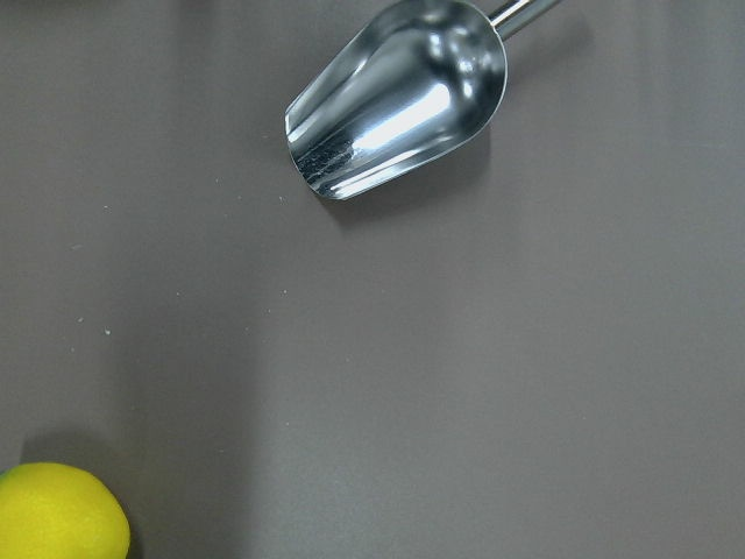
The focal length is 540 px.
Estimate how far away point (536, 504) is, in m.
0.362
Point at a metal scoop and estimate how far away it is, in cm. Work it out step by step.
Position in the image: (414, 86)
Edges: (366, 25), (475, 134)
Size in the image = sqrt((475 - 366)^2 + (134 - 25)^2) = 154 px
Physical size: about 9.6 cm
Depth = focal length * physical size / size in the image = 540 * 9.6 / 154 = 33.7 cm
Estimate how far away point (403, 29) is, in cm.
34.0
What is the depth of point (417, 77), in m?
0.345
